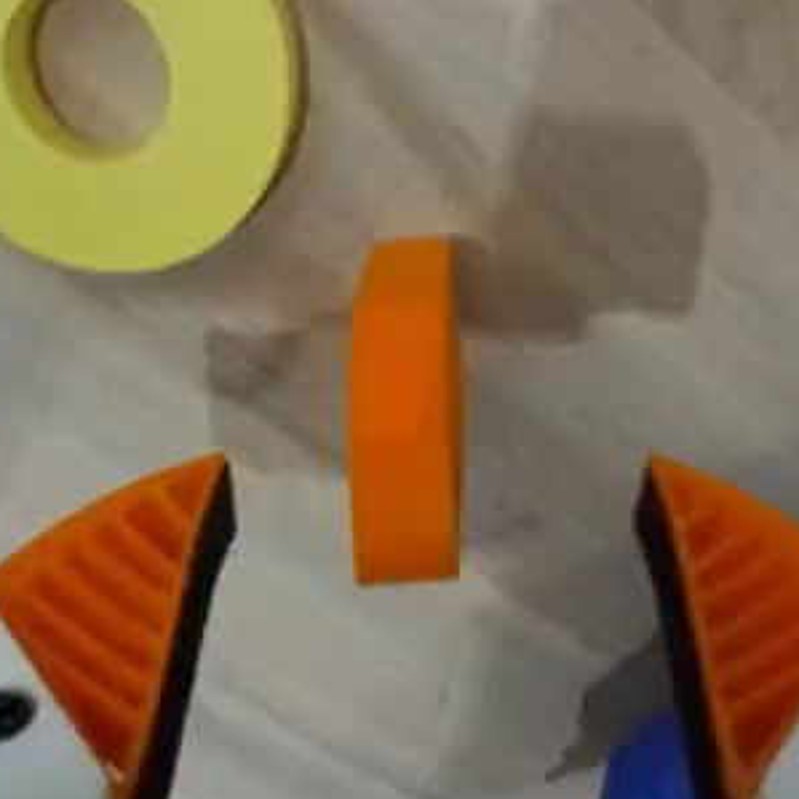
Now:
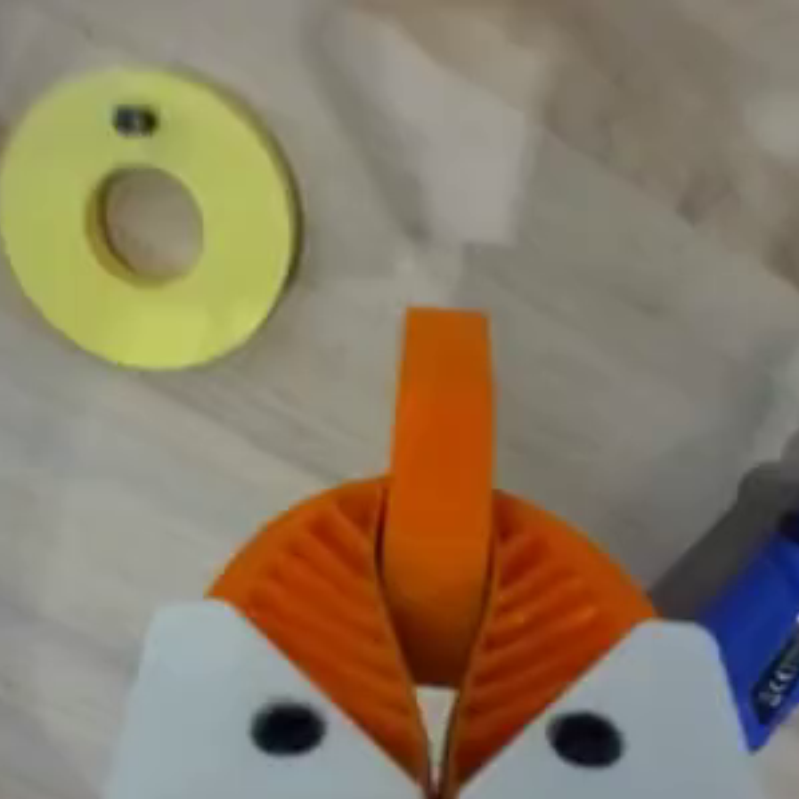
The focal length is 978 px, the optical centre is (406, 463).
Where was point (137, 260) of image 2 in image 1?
[75, 116]
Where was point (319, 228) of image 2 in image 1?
[328, 105]
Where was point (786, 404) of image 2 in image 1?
out of view
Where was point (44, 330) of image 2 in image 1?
out of view
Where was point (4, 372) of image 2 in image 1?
out of view
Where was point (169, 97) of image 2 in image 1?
out of view
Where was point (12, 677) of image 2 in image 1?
out of view
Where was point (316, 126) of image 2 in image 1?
out of view
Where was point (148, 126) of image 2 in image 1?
out of view
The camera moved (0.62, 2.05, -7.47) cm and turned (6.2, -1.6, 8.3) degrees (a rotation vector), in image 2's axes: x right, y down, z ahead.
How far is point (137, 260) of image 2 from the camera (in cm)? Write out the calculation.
In image 1: (75, 116)
Lens distortion: small
With the camera's turn undone = (75, 116) rotated by (-6.2, 1.6, -8.3) degrees = (77, 280)
Disparity in x = 77 - 137 = -60 px
Pixels from centre = 77 - 406 = -329 px
Depth = (focal length * move right - pixels from centre * move ahead) / disparity = (978 * 0.62 - (-329) * (-7.47)) / (-60) = (606.36 - 2457.63) / (-60) = -1851.27 / (-60) = 30.9 cm
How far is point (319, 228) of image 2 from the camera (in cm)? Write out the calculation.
In image 1: (328, 105)
Lens distortion: small
With the camera's turn undone = (328, 105) rotated by (-6.2, 1.6, -8.3) degrees = (316, 234)
Disparity in y = 234 - 228 = 6 px, too small to triangulate
Estimated depth ~ 31.3 cm
